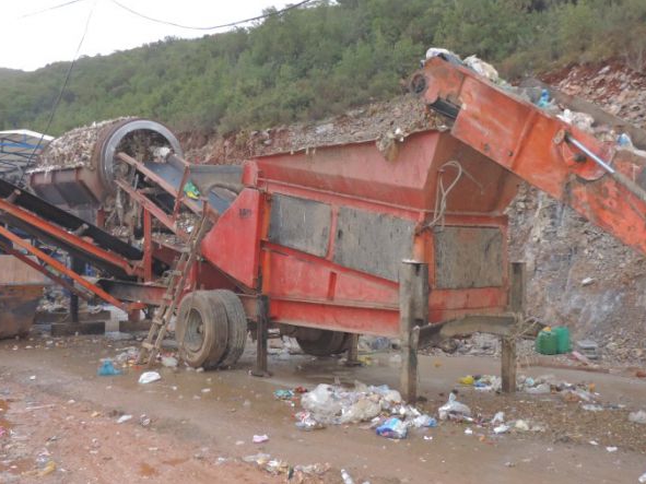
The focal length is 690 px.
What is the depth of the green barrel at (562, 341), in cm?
821.9
